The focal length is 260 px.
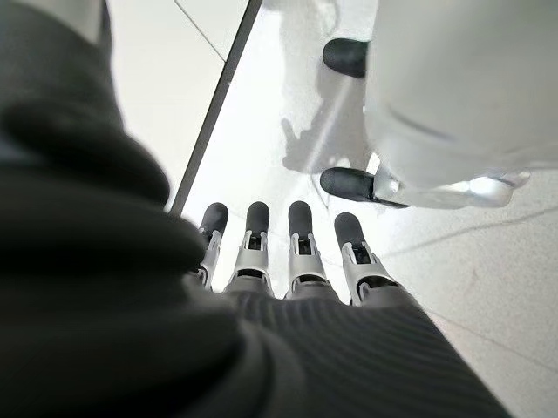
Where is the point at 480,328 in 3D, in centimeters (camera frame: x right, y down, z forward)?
(40.2, 21.1, 45.5)

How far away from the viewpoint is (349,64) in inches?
19.10

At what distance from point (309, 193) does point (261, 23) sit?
0.38 meters

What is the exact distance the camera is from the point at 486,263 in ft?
1.47

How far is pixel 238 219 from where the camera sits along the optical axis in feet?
1.92

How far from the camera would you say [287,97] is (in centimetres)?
54.2

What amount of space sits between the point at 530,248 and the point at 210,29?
640 mm

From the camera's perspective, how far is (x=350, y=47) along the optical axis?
0.48 meters

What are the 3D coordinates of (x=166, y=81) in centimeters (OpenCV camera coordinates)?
(-13.0, -18.8, 37.5)

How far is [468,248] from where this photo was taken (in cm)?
45.4

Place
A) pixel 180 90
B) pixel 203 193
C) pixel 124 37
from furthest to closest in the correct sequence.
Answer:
1. pixel 203 193
2. pixel 180 90
3. pixel 124 37

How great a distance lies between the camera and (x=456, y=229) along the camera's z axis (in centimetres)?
45.9

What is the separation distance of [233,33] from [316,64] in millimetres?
174

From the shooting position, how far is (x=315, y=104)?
1.731 feet

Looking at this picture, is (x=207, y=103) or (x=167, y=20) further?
(x=207, y=103)

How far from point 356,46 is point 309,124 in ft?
0.51

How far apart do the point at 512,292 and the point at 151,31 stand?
0.69 meters

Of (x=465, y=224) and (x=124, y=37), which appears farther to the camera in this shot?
(x=465, y=224)

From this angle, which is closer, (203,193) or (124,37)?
(124,37)

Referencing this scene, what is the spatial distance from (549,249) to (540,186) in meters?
0.11

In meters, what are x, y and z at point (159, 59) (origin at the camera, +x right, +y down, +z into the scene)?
(-0.130, -0.205, 0.350)

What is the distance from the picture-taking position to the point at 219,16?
0.41 meters

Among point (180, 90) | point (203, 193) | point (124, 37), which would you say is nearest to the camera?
point (124, 37)
